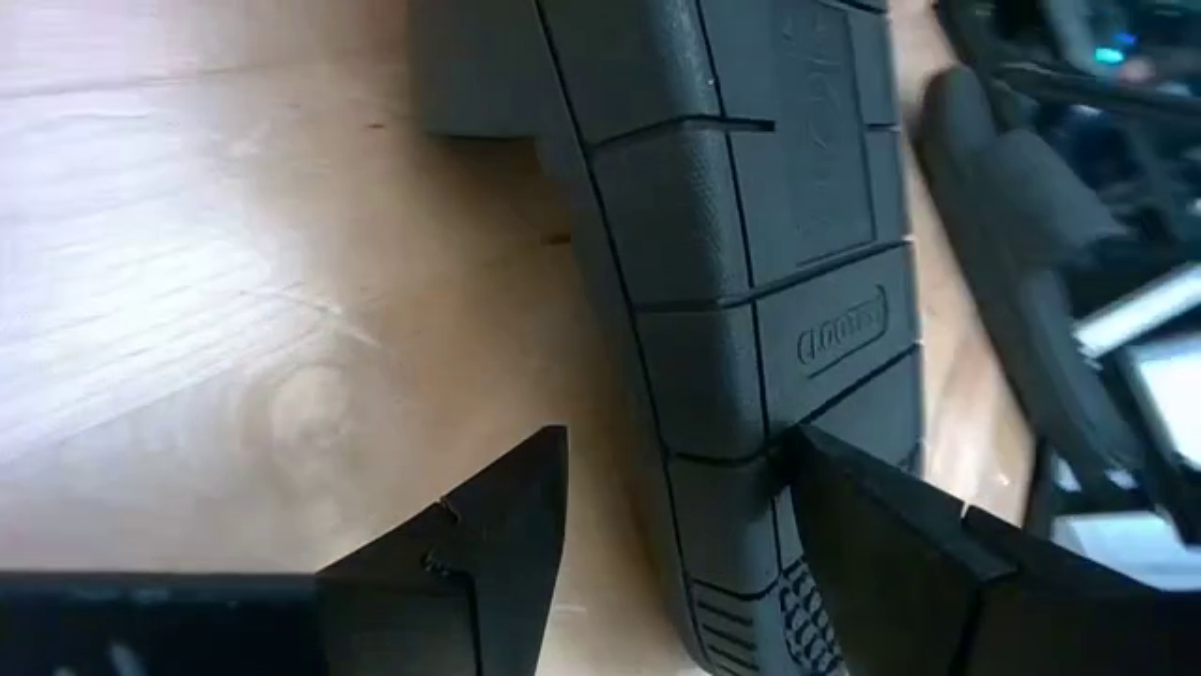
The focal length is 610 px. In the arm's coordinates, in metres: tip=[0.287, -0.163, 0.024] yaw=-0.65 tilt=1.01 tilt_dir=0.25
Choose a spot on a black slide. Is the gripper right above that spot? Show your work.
Black slide: pixel (706, 113)
Spot straight below the gripper: (661, 449)
Gap right in the picture: about -0.022 m, after correcting for the viewing angle (in raw pixels, the point is right of the landing spot)
Gap up in the picture: about 0.044 m
Picture right, in the arm's axes = (cos(yaw), sin(yaw)) = (cos(-0.65), sin(-0.65)) = (0.796, -0.605)
Picture up, in the arm's axes = (-sin(yaw), cos(yaw)) = (0.605, 0.796)
Move = gap right * picture right + gap up * picture up = -0.022 * (0.796, -0.605) + 0.044 * (0.605, 0.796) = (0.009, 0.048) m
Goal = tip + move = (0.287, -0.163) + (0.009, 0.048) = (0.296, -0.115) m
Length of the move = sqrt(0.009^2 + 0.048^2) = 0.049 m
Lined up (within 0.02 m)? 0.049 >= 0.02, so no
